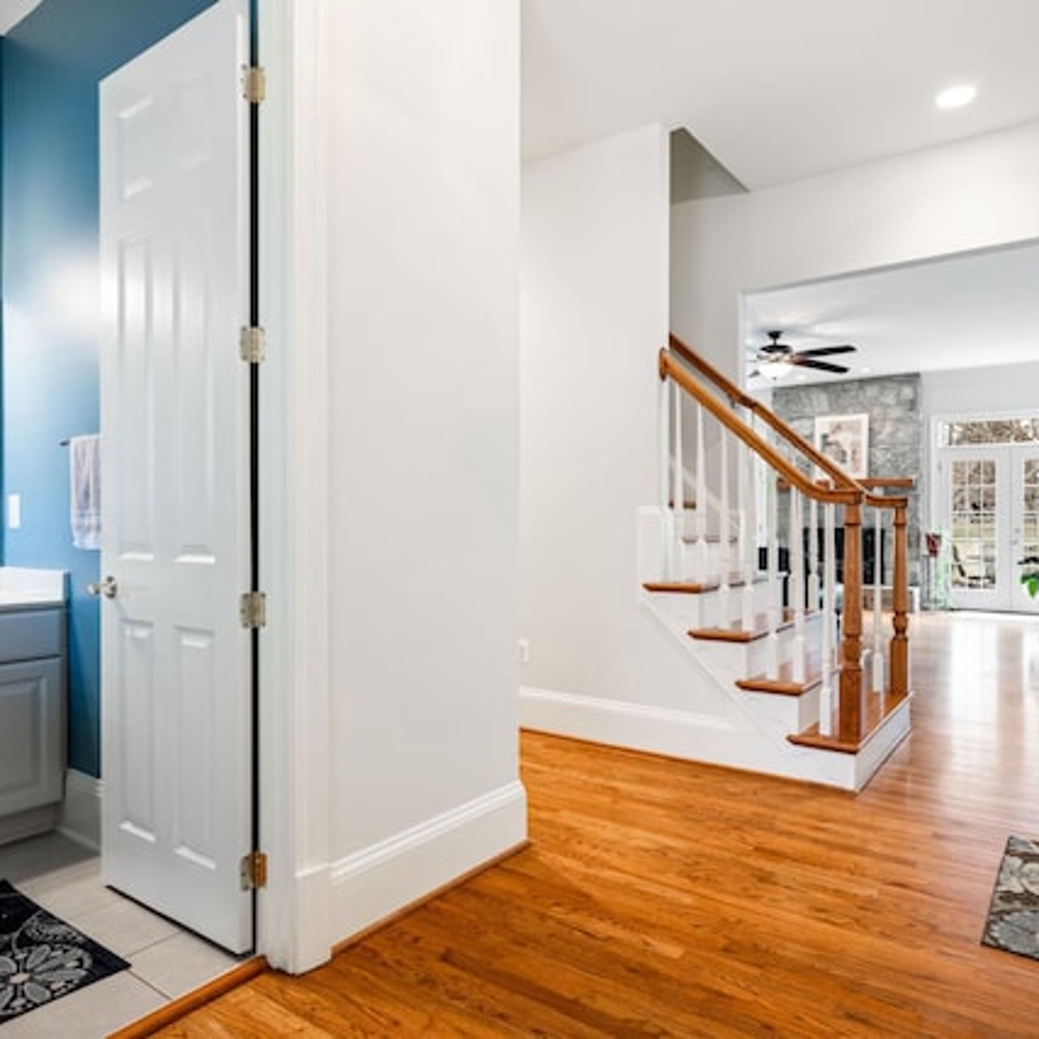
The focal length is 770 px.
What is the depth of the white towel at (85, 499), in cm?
254.7
